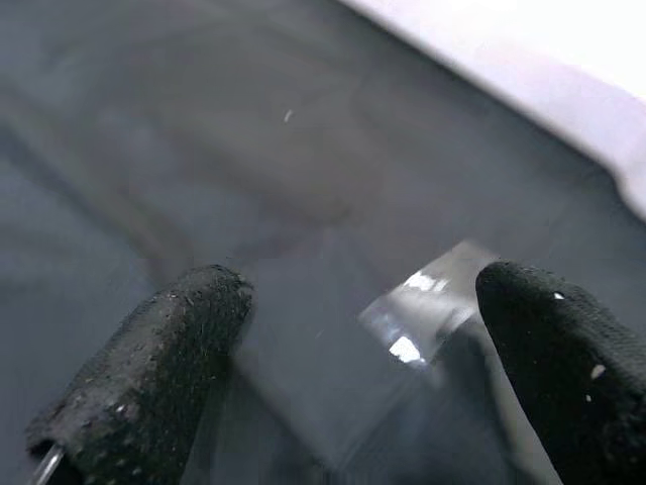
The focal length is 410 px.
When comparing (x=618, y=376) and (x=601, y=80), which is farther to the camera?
(x=601, y=80)

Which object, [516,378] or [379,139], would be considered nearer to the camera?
[516,378]

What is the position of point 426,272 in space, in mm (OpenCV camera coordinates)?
(34, 10, 139)

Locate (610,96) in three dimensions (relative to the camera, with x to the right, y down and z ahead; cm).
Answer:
(13.7, -7.0, 19.5)

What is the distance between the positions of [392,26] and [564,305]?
10.87 inches

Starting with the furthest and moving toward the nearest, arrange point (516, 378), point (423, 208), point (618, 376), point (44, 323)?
point (423, 208), point (44, 323), point (516, 378), point (618, 376)

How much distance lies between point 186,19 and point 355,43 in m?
0.12

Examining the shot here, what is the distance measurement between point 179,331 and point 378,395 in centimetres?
5.3

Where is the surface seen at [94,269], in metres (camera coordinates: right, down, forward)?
(-0.071, 0.008, 0.126)

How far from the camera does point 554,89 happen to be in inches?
8.46

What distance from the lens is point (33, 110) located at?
18.7 centimetres

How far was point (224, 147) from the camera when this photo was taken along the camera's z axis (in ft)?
0.59

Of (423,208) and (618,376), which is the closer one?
(618,376)

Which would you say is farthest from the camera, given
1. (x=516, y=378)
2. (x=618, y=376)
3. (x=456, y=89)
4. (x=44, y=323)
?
(x=456, y=89)

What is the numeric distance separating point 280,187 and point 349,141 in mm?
50

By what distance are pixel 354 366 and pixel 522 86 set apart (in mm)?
201

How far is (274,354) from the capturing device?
0.10 meters

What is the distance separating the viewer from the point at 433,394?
0.336 feet

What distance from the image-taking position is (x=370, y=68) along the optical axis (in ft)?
0.82

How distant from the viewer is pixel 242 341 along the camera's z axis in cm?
10.4

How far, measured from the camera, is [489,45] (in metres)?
0.24

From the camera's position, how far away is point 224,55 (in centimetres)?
24.5

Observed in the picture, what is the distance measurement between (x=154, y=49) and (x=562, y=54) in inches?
9.01
